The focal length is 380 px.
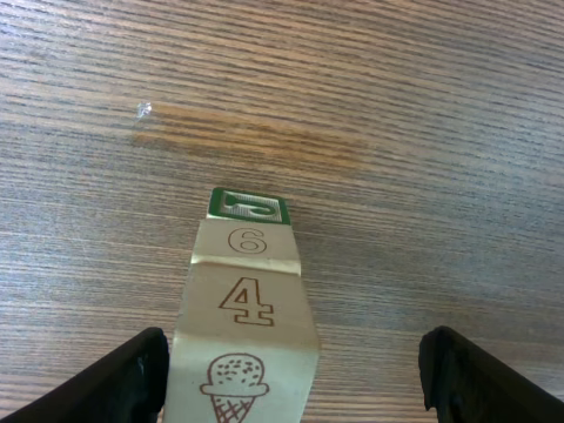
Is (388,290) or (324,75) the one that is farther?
(388,290)

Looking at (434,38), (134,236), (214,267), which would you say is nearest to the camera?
(214,267)

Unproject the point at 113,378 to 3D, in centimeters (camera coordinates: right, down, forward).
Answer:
(-3.1, 3.1, 7.1)

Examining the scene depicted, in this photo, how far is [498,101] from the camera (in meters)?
0.152

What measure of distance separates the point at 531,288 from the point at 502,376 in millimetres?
155

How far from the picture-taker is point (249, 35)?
137 millimetres

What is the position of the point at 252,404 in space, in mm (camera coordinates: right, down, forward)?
(-6, 40, 80)

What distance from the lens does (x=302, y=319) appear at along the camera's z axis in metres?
0.085

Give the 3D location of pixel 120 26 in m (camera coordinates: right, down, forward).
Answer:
(-0.056, -0.064, 0.134)

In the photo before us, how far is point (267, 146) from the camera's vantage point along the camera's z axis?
0.153 meters

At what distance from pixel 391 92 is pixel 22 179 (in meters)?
0.147

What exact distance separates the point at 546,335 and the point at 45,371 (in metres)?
0.262

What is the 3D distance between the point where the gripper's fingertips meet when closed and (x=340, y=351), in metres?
0.111

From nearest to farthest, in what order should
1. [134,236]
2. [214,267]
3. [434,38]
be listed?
1. [214,267]
2. [434,38]
3. [134,236]

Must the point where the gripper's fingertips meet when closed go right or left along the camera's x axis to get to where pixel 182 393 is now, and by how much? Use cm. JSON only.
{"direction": "left", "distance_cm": 2.4}

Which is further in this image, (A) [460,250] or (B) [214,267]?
(A) [460,250]

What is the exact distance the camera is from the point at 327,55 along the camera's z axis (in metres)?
0.141

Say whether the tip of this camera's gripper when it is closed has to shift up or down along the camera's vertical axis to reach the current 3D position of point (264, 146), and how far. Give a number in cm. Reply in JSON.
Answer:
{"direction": "up", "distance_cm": 6.0}

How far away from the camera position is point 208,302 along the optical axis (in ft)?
0.293

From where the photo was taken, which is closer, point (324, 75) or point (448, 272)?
point (324, 75)

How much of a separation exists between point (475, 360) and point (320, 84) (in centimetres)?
10.9

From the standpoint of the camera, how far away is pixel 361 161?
158mm

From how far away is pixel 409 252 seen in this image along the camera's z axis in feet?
0.577

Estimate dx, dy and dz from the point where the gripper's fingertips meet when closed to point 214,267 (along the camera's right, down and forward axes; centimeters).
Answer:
(-2.2, -1.9, 0.9)

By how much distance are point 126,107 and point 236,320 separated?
0.099m

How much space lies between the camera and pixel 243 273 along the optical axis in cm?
10.2

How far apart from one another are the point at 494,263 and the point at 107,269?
0.181m
